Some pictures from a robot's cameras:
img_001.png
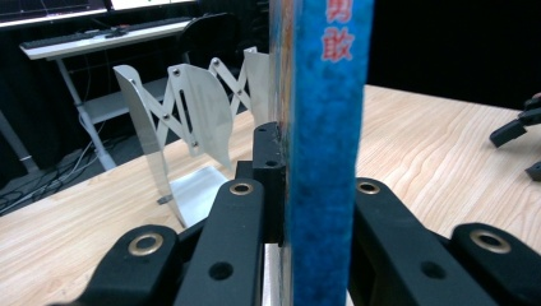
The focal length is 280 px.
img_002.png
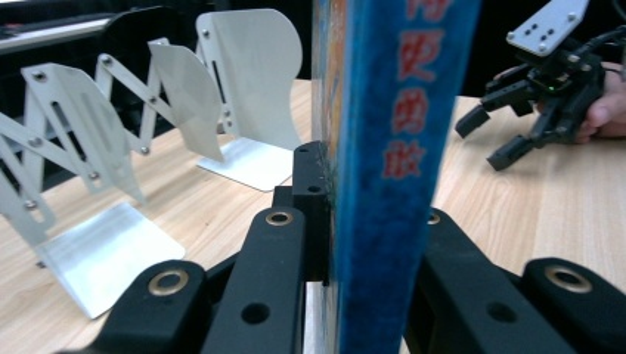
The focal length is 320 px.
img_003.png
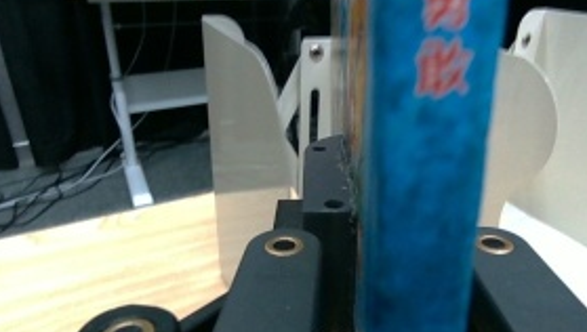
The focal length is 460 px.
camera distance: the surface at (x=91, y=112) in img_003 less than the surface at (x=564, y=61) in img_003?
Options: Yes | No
No
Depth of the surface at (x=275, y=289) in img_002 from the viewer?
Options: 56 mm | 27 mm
56 mm
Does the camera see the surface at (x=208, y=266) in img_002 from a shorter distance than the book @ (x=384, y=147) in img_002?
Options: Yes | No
No
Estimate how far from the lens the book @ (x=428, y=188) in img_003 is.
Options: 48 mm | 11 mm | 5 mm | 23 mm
48 mm
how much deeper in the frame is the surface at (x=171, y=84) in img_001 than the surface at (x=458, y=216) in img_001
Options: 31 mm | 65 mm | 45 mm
65 mm
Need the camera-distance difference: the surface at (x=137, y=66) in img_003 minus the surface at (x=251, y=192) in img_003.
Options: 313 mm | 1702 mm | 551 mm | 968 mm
1702 mm
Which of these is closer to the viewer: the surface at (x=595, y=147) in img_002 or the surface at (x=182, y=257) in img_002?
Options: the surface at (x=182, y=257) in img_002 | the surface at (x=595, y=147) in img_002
the surface at (x=182, y=257) in img_002
